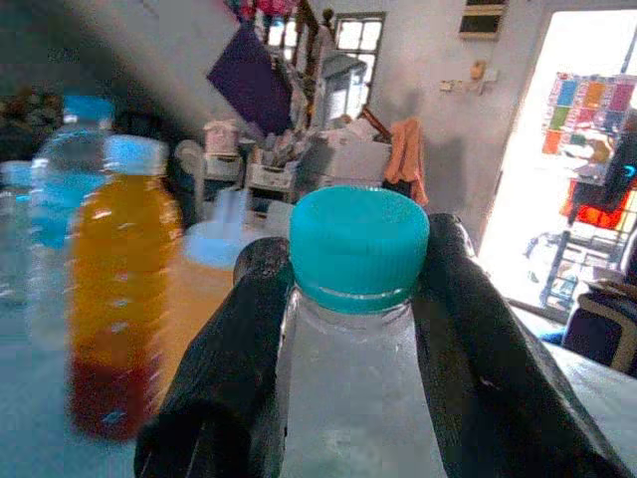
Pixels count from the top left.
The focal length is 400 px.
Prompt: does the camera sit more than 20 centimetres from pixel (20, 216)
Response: Yes.

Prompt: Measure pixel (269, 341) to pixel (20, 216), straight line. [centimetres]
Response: 40.9 centimetres.

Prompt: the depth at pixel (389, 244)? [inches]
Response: 3.0 inches.

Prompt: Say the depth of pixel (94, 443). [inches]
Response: 10.0 inches.

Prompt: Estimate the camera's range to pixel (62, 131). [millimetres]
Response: 310 millimetres.

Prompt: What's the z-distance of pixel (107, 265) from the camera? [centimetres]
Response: 22.3 centimetres.

